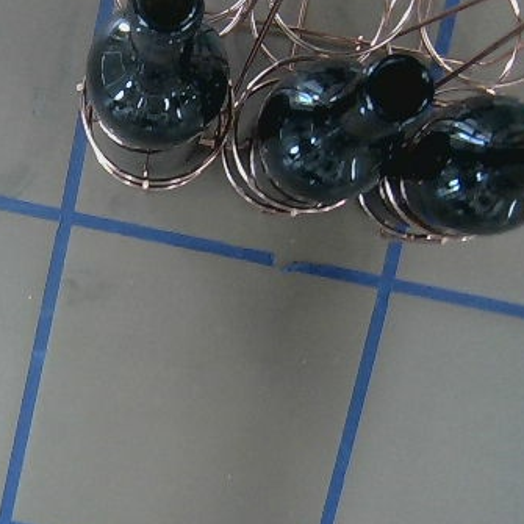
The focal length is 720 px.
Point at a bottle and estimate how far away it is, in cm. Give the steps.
Position in the image: (147, 93)
Edges: (86, 86), (217, 35)
Apparent size = sqrt((217 - 86)**2 + (86 - 35)**2) = 141 px
Physical size ~ 6.9 cm
Depth = focal length * physical size / apparent size = 720 * 6.9 / 141 = 35.2 cm
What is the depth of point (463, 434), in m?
0.54
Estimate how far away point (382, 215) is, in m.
0.46
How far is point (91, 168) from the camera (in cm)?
51.5
